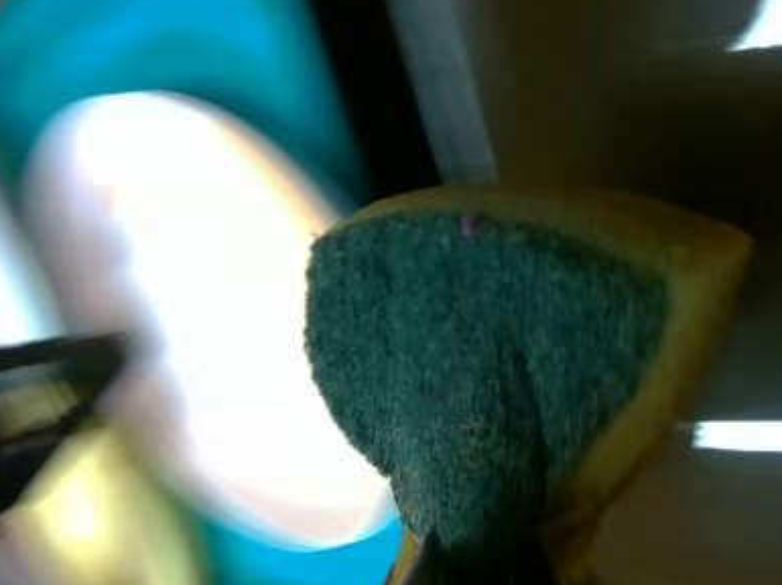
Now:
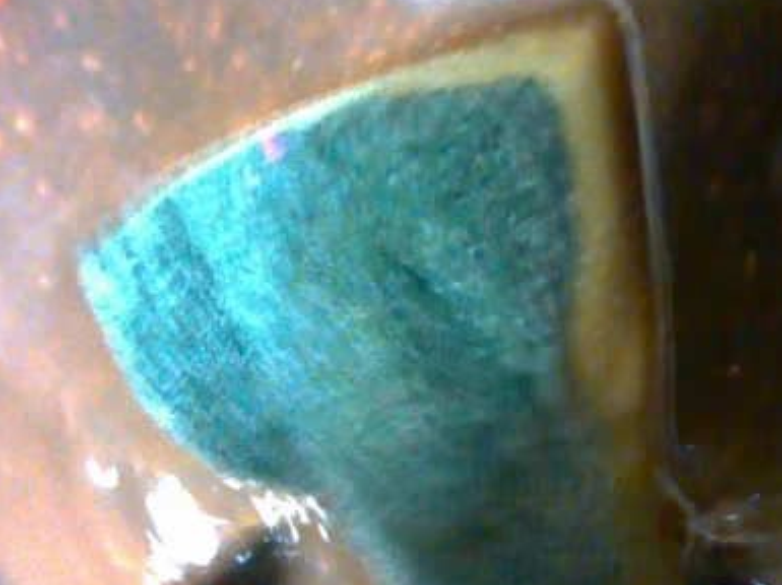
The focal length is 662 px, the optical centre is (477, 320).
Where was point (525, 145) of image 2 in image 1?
moved
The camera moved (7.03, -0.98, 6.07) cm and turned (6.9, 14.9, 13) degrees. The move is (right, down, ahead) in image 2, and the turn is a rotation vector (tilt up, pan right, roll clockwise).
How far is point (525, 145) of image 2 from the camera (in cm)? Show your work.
Same point in image 1: it moved, so can't triangulate
Depth ≈ 7.2 cm
